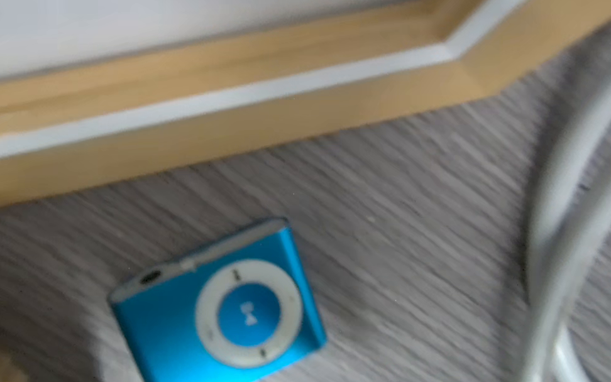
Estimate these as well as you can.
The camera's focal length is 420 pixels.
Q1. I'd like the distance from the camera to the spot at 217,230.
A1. The spot at 217,230 has a depth from the camera of 3.5 inches.

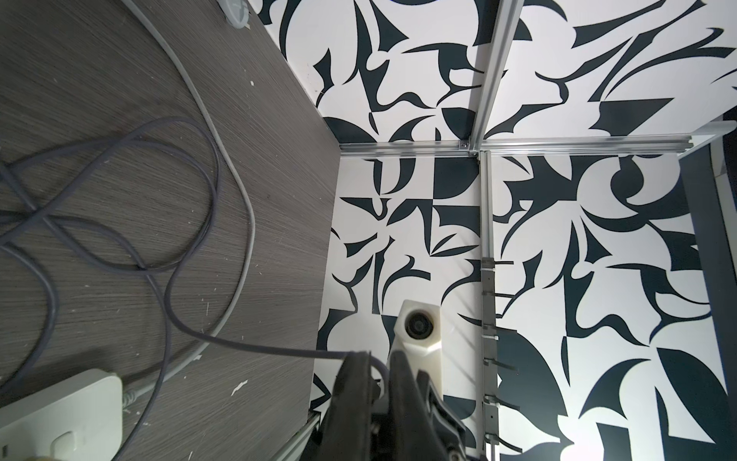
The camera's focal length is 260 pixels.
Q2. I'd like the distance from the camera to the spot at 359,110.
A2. The spot at 359,110 has a depth from the camera of 27.8 inches.

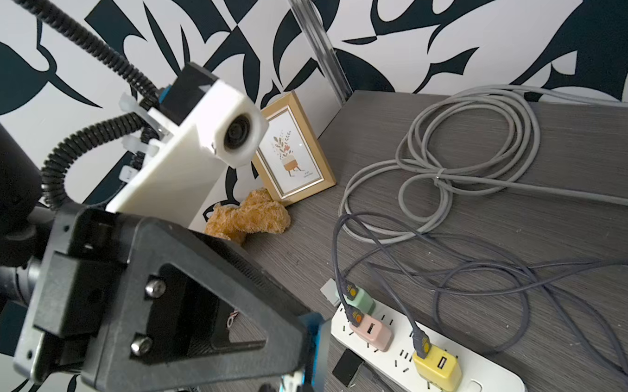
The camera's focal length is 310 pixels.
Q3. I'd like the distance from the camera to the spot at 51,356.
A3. The spot at 51,356 has a depth from the camera of 4.2 inches.

